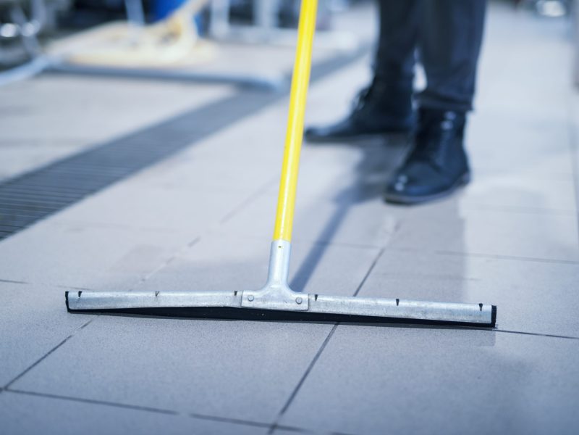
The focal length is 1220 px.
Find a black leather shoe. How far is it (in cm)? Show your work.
Pixel: (371, 116)
Endpoints: (307, 141), (410, 100)
Apparent size = √((410 - 307)² + (141 - 100)²) = 111 px
True size ≈ 28.1 cm
Depth = focal length · true size / apparent size = 1220 · 28.1 / 111 = 308.8 cm
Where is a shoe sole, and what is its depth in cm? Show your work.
Pixel: (428, 197)
Endpoints: (386, 201), (470, 181)
Apparent size = √((470 - 386)² + (201 - 181)²) = 86 px
True size ≈ 17.7 cm
Depth = focal length · true size / apparent size = 1220 · 17.7 / 86 = 251.1 cm
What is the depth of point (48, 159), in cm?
294.4
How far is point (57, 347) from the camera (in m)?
1.847
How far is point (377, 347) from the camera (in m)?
1.848
